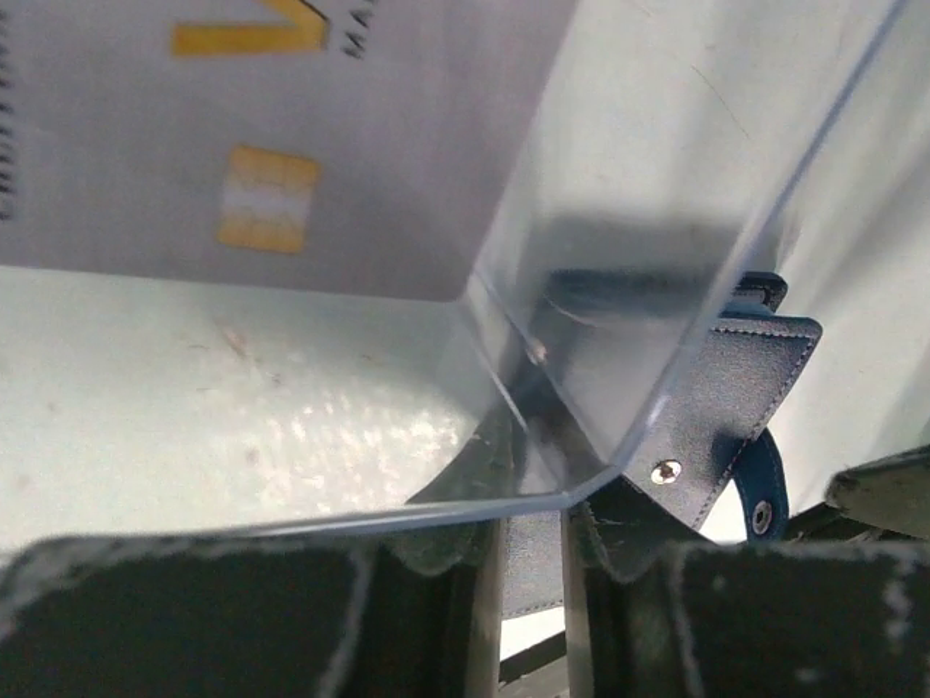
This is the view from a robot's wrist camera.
Question: Give the horizontal offset in the image from the fingertips to the protruding credit card.
Answer: 4 centimetres to the left

Question: How far away from the viewer does the protruding credit card sit?
Answer: 9 centimetres

